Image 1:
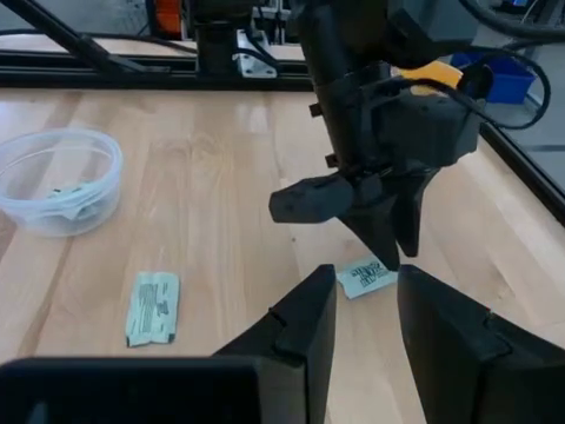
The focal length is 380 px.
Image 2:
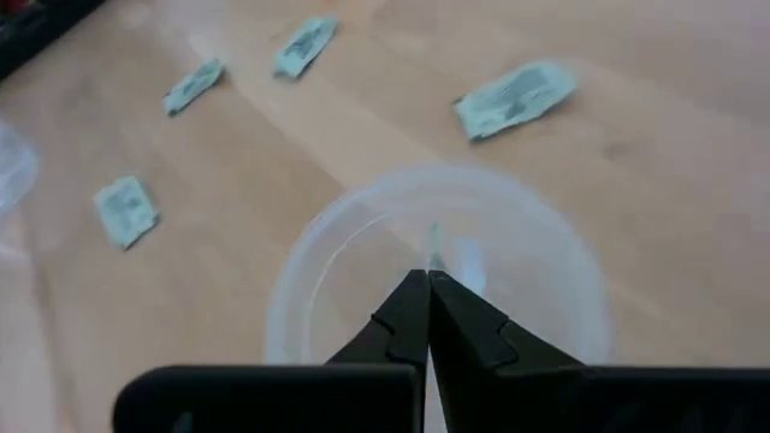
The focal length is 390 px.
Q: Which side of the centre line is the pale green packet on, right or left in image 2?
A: right
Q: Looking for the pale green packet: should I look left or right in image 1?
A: left
